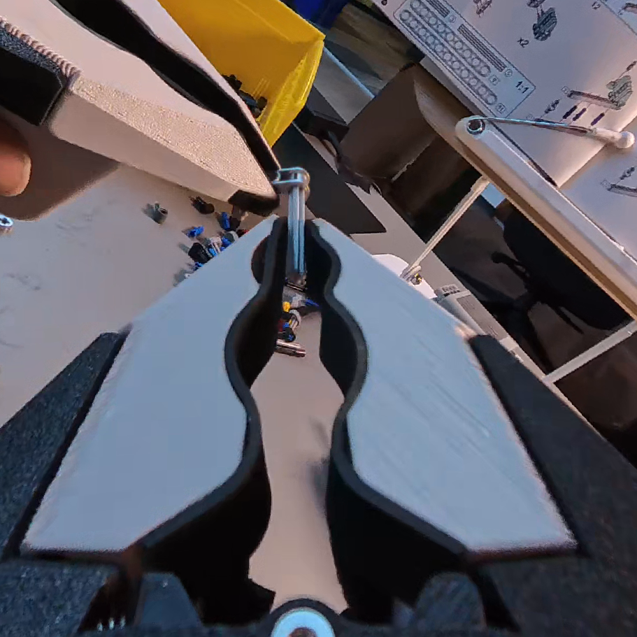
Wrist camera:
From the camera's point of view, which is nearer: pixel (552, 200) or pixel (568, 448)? I'd say pixel (568, 448).
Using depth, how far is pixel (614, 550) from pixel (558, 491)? About 9 mm, straight-line.
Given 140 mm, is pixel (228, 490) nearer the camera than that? Yep
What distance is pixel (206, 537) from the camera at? 69 mm.
